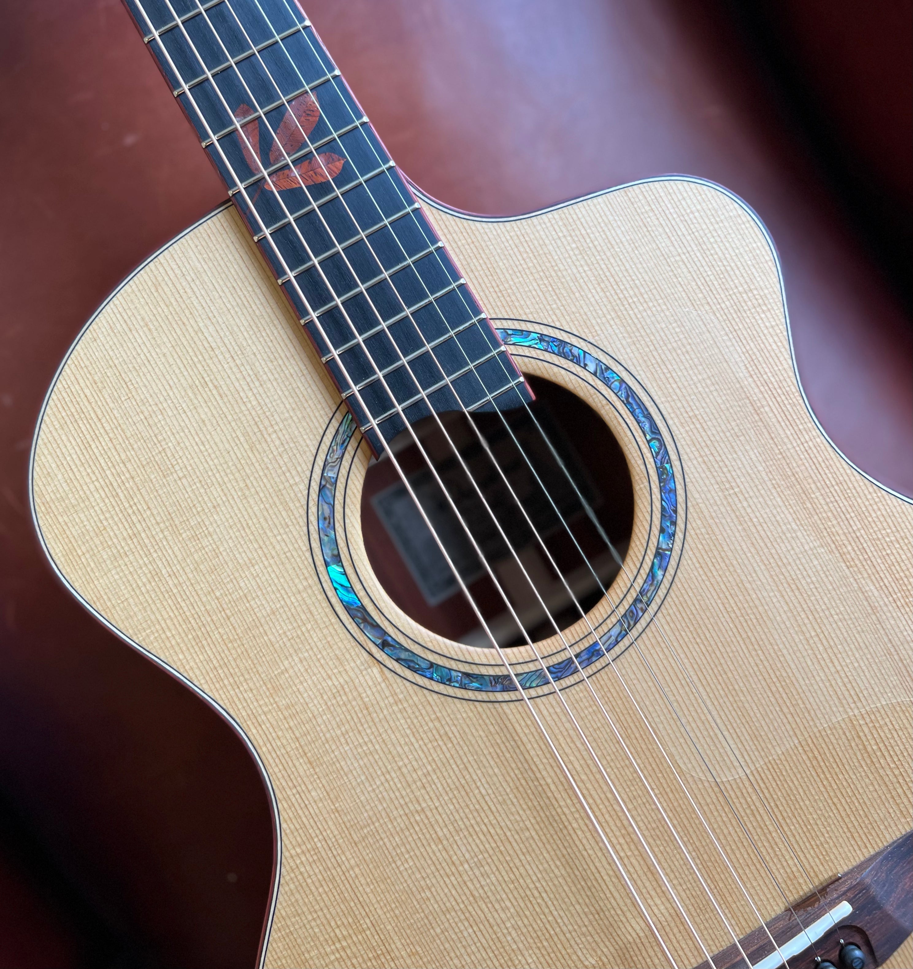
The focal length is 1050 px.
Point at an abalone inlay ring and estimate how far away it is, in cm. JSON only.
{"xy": [592, 646], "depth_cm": 37.7}
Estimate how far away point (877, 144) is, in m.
0.484
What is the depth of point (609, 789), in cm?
37.0
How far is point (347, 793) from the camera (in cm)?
36.8
